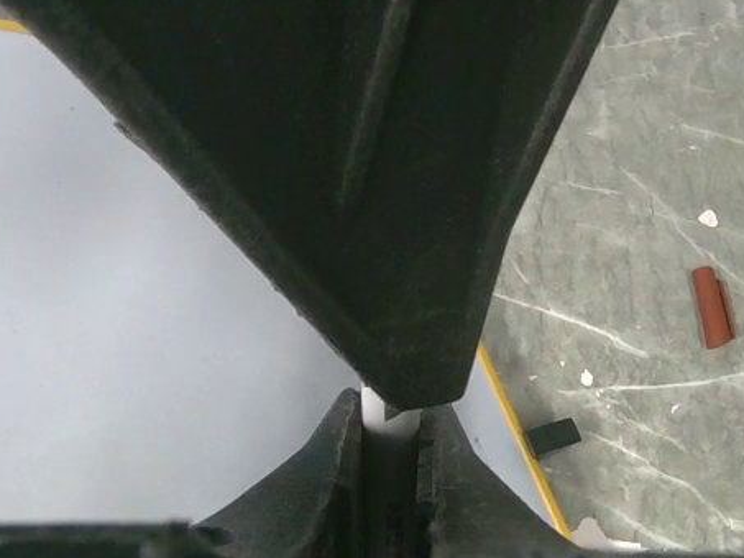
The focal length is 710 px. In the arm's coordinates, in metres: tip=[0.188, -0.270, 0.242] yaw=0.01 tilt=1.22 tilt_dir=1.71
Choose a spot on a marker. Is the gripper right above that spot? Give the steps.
Marker: at (383, 453)
Where the gripper would land: (574, 497)
Gap right in the image ≈ 0.012 m (as if seen from straight overhead; perspective puts the point's pixel left of the landing spot)
Gap up in the image ≈ -0.014 m (as if seen from straight overhead; perspective puts the point's pixel above the landing spot)
Image right, in the arm's axes = (cos(yaw), sin(yaw)) = (cos(0.01), sin(0.01)) = (1.000, 0.010)
Image up, in the arm's axes = (-sin(yaw), cos(yaw)) = (-0.010, 1.000)
Move = gap right × image right + gap up × image up = 0.012 × (1.000, 0.010) + (-0.014) × (-0.010, 1.000) = (0.012, -0.014) m
Target = tip + move = (0.188, -0.270) + (0.012, -0.014) = (0.200, -0.284) m
Distance to move = √(0.012² + (-0.014)²) = 0.018 m
Lined up (within 0.02 m)? 0.018 < 0.02, so yes
